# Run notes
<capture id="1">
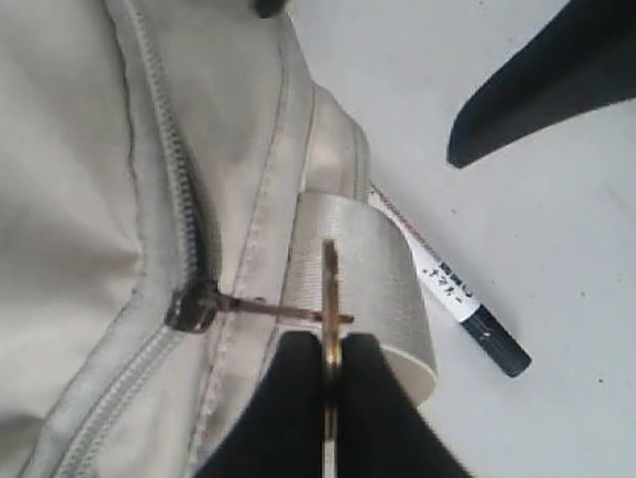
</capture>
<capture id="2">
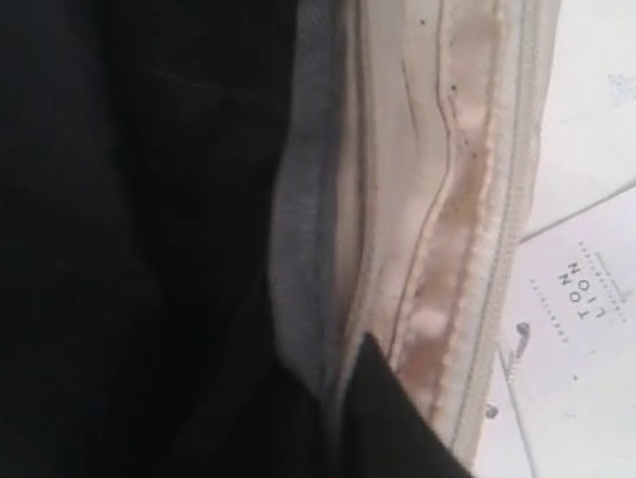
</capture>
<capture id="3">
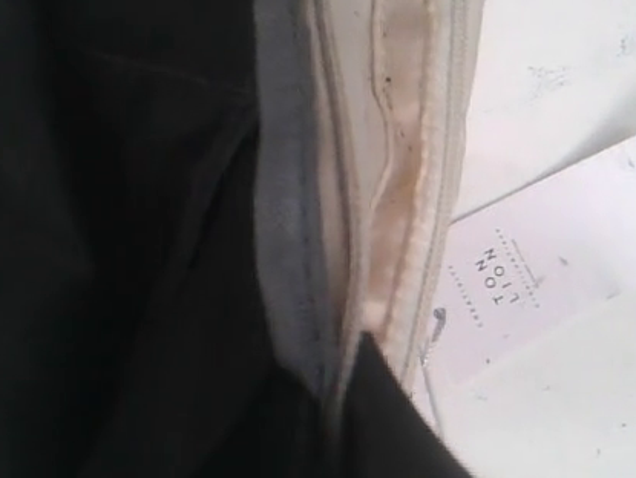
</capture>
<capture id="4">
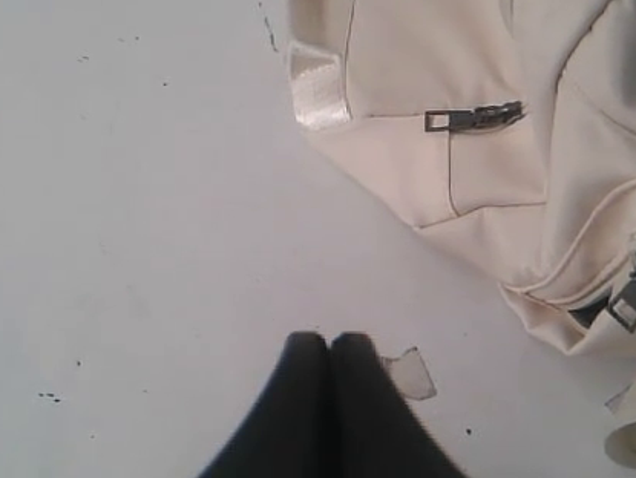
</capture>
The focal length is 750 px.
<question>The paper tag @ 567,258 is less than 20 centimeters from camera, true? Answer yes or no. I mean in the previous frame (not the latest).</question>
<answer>no</answer>
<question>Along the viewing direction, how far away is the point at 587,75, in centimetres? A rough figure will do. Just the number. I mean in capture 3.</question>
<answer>28</answer>
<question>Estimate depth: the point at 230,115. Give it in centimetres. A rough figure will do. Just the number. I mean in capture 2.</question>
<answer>23</answer>
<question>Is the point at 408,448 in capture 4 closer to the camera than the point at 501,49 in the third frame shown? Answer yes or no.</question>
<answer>yes</answer>
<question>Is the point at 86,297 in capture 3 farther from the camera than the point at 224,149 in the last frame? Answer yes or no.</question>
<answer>no</answer>
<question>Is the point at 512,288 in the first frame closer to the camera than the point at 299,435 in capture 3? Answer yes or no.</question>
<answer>no</answer>
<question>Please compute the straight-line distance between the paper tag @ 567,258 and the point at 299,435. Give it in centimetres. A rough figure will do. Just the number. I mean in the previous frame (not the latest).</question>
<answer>20</answer>
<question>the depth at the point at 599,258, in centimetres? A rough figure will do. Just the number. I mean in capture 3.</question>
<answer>27</answer>
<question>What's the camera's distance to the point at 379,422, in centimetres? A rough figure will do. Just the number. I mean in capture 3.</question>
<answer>9</answer>
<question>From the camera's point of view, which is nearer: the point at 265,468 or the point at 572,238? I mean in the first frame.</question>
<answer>point at 265,468</answer>
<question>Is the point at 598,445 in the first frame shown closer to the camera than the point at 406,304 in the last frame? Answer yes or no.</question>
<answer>no</answer>
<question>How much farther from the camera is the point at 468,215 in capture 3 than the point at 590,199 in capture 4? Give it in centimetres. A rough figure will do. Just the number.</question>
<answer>7</answer>
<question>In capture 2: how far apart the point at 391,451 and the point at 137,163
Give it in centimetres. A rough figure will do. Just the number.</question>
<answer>17</answer>
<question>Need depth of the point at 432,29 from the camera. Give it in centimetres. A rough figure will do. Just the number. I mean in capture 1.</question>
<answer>44</answer>
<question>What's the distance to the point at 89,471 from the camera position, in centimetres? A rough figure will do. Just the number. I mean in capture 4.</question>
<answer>24</answer>
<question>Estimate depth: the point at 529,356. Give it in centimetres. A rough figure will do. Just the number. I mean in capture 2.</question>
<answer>25</answer>
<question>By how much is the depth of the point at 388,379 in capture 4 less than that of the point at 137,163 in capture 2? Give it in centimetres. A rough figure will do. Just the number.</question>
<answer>14</answer>
